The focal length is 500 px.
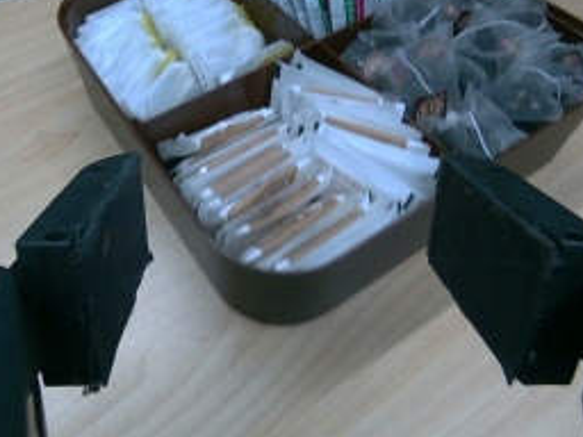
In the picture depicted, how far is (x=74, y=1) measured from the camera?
303 millimetres

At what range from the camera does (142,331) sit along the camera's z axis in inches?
9.89

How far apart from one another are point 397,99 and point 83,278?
22.6 centimetres

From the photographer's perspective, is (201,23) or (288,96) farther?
(201,23)

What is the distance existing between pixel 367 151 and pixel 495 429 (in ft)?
0.465

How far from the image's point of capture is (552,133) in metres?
0.265

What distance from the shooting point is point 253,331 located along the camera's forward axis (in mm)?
254

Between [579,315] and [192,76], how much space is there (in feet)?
0.916

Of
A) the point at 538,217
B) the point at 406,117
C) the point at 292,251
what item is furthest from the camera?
the point at 406,117

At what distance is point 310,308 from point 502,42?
0.186 meters

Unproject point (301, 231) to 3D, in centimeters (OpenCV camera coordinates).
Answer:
(0.4, 0.6, 22.6)

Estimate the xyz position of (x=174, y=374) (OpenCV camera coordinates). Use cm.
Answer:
(-5.8, 7.6, 24.1)

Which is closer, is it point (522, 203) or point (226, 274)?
point (522, 203)

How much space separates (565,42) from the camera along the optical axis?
0.298 meters

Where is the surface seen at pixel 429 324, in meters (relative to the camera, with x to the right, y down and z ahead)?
(0.070, 0.054, 0.259)

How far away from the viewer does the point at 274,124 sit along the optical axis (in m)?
0.263

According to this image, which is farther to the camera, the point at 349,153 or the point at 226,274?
the point at 349,153

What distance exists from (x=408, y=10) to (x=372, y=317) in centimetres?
18.8

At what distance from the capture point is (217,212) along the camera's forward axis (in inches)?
8.95

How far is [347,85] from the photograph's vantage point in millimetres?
274

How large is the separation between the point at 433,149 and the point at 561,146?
0.101 metres

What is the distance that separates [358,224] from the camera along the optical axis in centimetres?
22.7

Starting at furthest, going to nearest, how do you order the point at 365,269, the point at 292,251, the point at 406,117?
1. the point at 406,117
2. the point at 365,269
3. the point at 292,251
